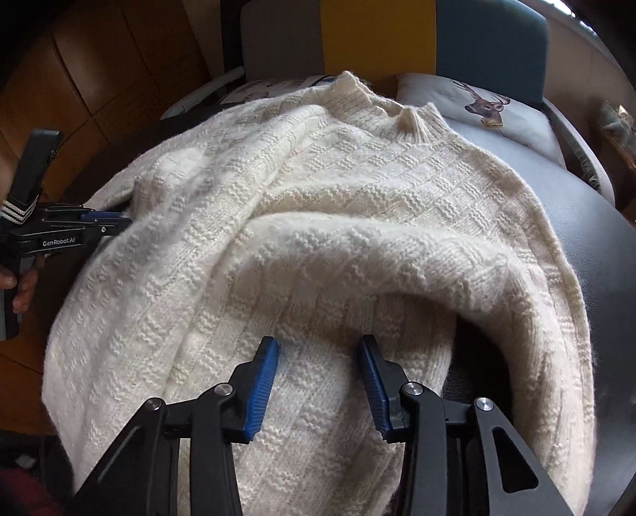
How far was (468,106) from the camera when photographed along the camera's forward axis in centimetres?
38.9

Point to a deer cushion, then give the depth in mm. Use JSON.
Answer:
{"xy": [485, 111], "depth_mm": 374}

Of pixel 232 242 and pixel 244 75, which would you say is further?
pixel 244 75

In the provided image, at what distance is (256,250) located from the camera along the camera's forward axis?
0.122 meters

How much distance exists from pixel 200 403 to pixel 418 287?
88 mm

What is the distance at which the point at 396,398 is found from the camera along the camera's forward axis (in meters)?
0.073

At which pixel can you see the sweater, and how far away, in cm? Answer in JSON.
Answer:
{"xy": [318, 206], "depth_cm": 13.8}

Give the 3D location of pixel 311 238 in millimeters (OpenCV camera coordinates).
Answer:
(-2, -18, 107)

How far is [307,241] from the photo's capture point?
108 millimetres

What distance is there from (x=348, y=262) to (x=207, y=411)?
0.076 m

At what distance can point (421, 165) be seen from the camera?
6.03 inches

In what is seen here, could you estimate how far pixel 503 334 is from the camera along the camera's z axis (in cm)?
8.8

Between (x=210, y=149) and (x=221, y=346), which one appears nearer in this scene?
(x=221, y=346)

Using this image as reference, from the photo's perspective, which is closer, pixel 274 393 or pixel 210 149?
pixel 274 393

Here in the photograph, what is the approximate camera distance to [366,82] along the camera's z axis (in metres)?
0.592

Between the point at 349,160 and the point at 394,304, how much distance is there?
0.112 meters

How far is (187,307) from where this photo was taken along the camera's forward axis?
11.8 cm

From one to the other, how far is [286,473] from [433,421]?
0.239 ft

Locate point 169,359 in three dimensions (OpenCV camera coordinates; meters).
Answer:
(-0.076, 0.042, 0.106)

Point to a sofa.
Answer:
[374,35]
